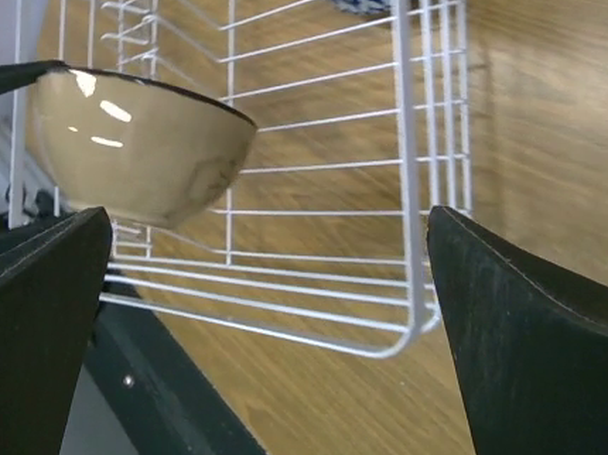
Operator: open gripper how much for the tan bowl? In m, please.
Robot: 0.065
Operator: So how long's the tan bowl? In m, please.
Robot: 0.099
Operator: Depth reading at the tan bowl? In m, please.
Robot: 0.242
